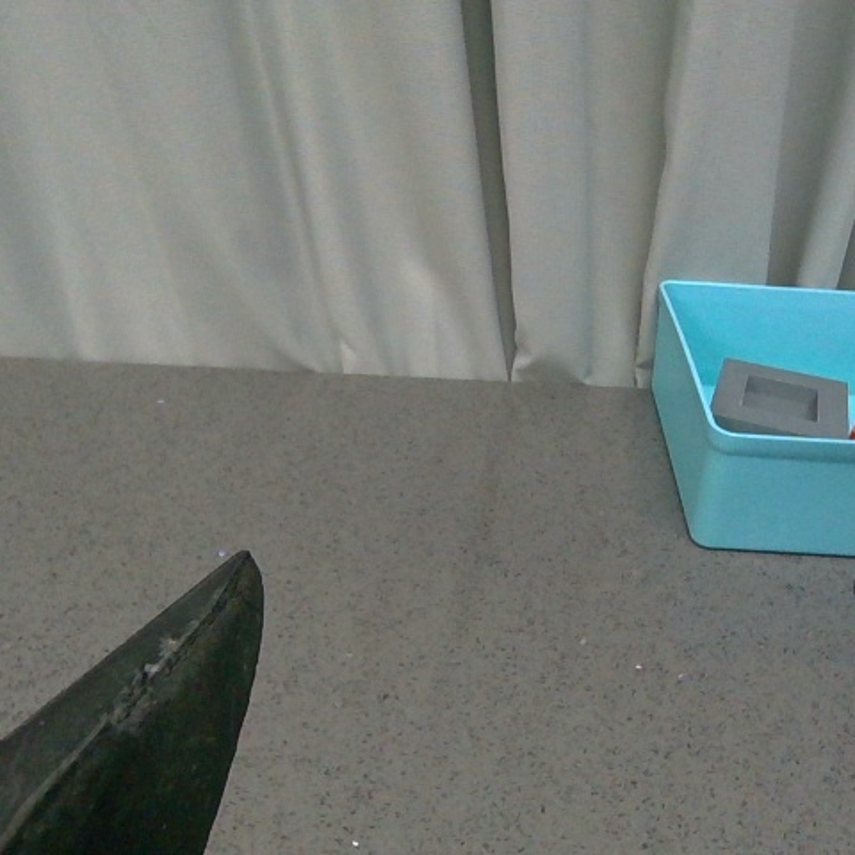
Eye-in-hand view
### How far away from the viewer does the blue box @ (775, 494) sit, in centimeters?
45.4

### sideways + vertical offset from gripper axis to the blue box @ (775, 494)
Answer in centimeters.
17.7 to the right; 19.1 down

